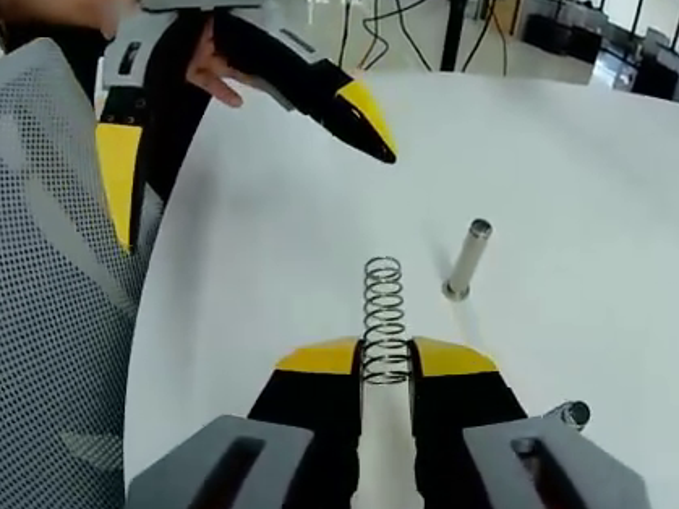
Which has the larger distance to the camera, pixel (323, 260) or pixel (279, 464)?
pixel (323, 260)

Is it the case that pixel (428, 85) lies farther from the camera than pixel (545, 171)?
Yes.

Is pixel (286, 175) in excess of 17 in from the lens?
No.

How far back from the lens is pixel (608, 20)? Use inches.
111.3

